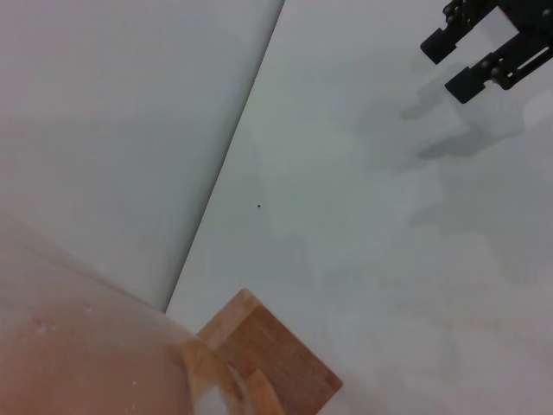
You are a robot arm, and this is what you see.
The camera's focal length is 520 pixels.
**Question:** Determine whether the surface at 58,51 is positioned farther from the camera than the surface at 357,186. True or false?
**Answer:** false

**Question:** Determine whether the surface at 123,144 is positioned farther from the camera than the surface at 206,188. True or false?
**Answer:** false

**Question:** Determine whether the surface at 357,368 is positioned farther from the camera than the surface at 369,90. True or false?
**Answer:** false

